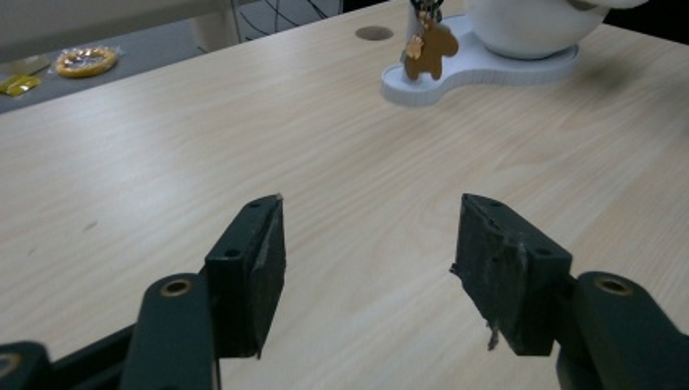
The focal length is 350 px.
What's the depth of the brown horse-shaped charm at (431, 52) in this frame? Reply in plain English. 306mm, roughly.
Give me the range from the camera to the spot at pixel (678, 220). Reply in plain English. Around 229mm.
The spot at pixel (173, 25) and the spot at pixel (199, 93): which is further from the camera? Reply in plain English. The spot at pixel (173, 25) is further away.
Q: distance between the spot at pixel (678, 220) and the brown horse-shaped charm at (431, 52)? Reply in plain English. Close to 215mm.
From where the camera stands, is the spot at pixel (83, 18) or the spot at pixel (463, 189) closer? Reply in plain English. It's the spot at pixel (463, 189).
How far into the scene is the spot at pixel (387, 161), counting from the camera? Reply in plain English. Close to 271mm.
